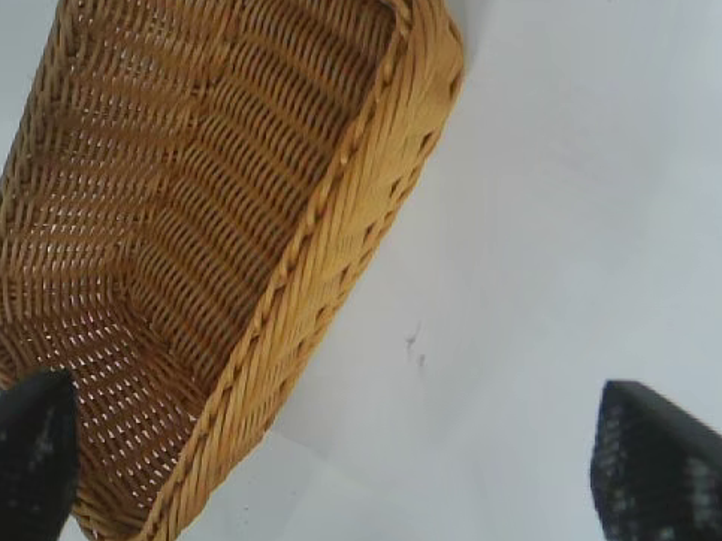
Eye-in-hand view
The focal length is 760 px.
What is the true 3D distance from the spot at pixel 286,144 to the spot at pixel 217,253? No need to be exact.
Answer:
0.07 metres
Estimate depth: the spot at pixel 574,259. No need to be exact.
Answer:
0.29 metres
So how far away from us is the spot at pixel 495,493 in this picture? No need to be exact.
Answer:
0.32 metres
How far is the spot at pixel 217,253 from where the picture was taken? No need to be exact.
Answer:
0.39 metres
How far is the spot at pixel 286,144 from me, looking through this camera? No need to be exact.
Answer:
0.35 metres
